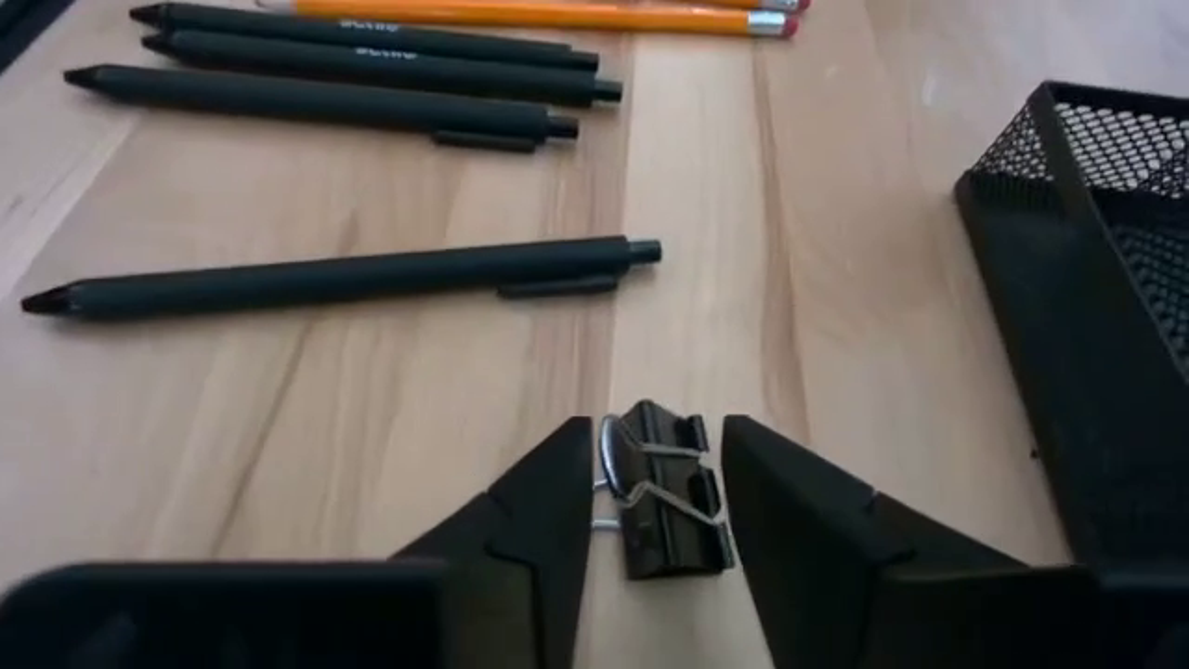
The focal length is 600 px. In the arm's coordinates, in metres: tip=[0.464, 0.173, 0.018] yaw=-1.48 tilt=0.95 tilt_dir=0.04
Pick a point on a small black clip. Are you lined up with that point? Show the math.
Small black clip: pixel (664, 506)
Where the gripper would land if lowered straight down: (643, 474)
Offset right in the picture ≈ 0.003 m
Offset up in the picture ≈ -0.007 m
Picture right, in the arm's axes = (cos(yaw), sin(yaw)) = (cos(-1.48), sin(-1.48)) = (0.091, -0.996)
Picture up, in the arm's axes = (-sin(yaw), cos(yaw)) = (0.996, 0.091)
Move = offset right · picture right + offset up · picture up = 0.003 · (0.091, -0.996) + (-0.007) · (0.996, 0.091) = (-0.007, -0.004) m
New position = tip + move = (0.464, 0.173) + (-0.007, -0.004) = (0.457, 0.169) m
Distance to move = √((-0.007)² + (-0.004)²) = 0.008 m
Lined up (within 0.02 m)? 0.008 < 0.02, so yes
